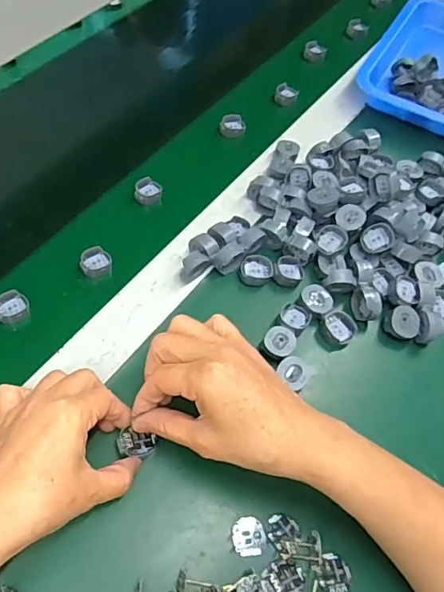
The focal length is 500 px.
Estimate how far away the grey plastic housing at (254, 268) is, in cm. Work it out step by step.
Endpoints: (239, 271), (273, 271)
Actual size ≈ 3.2 cm
Apparent size = 273 - 239 = 34 px
Depth = focal length · actual size / apparent size = 500 · 3.2 / 34 = 47.1 cm
